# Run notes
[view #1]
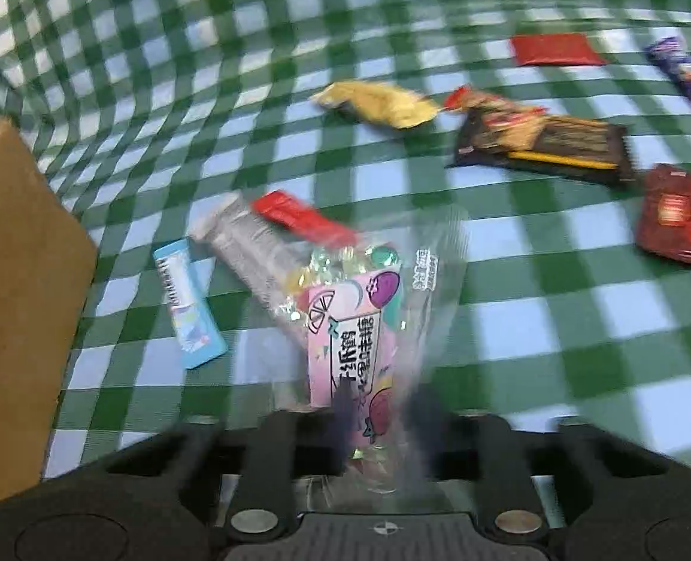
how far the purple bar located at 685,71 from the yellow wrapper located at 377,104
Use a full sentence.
The direct distance between the purple bar located at 685,71 and the yellow wrapper located at 377,104 works out to 261 millimetres.
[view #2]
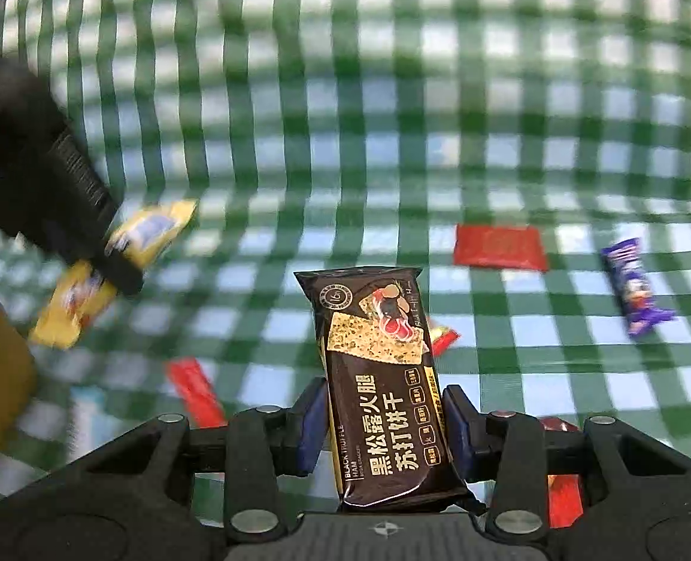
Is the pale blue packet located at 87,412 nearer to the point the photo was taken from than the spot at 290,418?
nope
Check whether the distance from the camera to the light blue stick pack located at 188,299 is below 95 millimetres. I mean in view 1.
nope
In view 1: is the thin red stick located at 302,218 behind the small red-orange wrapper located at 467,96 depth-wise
nope
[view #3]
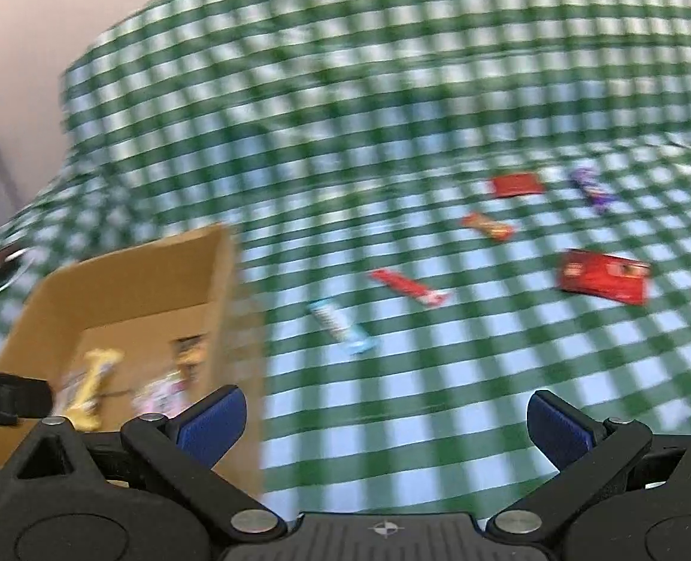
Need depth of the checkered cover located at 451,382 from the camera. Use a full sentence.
The distance from the camera to the checkered cover located at 451,382 is 411 millimetres.
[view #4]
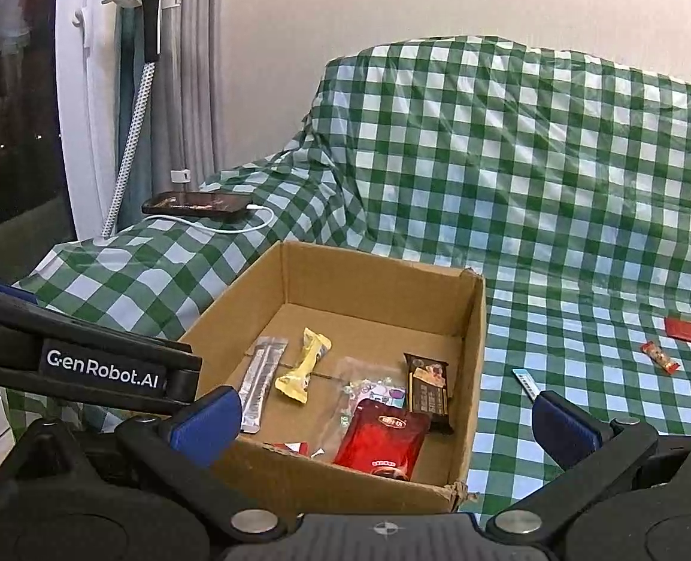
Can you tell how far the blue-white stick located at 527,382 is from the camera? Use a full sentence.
Along the camera's viewing axis, the blue-white stick located at 527,382 is 546 millimetres out.
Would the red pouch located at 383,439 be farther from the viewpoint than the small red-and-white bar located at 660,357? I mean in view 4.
nope
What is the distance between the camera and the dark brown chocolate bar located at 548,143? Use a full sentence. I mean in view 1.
Looking through the camera, the dark brown chocolate bar located at 548,143 is about 229 millimetres away.
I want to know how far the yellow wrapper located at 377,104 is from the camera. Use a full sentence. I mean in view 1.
The yellow wrapper located at 377,104 is at a depth of 285 millimetres.
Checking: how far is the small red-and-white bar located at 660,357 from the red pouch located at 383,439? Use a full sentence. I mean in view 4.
The small red-and-white bar located at 660,357 and the red pouch located at 383,439 sit about 469 millimetres from each other.
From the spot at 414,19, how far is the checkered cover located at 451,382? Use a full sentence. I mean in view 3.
The vector from the spot at 414,19 to the checkered cover located at 451,382 has a length of 560 millimetres.
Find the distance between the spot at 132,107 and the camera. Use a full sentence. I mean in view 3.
The spot at 132,107 is at a depth of 697 millimetres.
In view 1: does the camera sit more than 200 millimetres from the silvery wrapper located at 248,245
yep
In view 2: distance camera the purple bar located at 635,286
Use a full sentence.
The distance from the camera to the purple bar located at 635,286 comes out to 301 millimetres.
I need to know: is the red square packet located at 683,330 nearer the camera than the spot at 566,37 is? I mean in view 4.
yep
